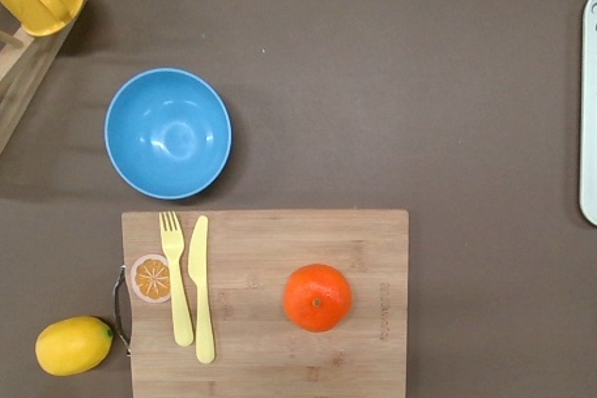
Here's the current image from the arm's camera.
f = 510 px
Along the camera's viewing axis, the blue bowl at [169, 125] is 56.6 cm out.
Width-wise, the blue bowl at [169, 125] comes in at 13.3 cm.
Width-wise, the orange at [316, 294] comes in at 7.1 cm.
